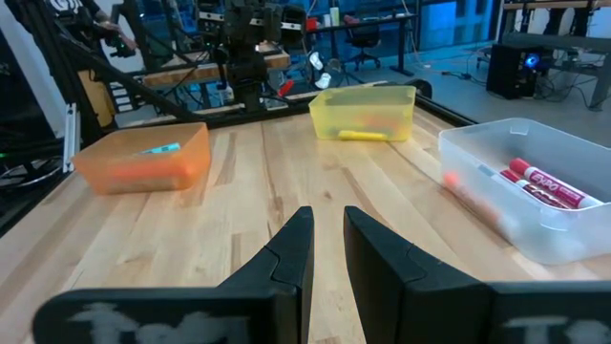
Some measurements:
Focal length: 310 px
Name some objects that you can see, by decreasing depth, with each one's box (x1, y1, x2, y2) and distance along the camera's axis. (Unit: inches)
black office chair: [347, 0, 381, 71], 191.9 in
black computer tower: [486, 44, 544, 99], 121.5 in
yellow marker: [338, 130, 388, 141], 22.4 in
blue marker: [140, 142, 180, 154], 22.0 in
clear plastic bin: [309, 86, 415, 140], 21.2 in
clear plastic bin: [73, 123, 210, 194], 18.3 in
clear plastic bin: [439, 118, 611, 264], 16.3 in
red marker: [500, 169, 569, 209], 14.2 in
red marker: [510, 159, 603, 208], 12.8 in

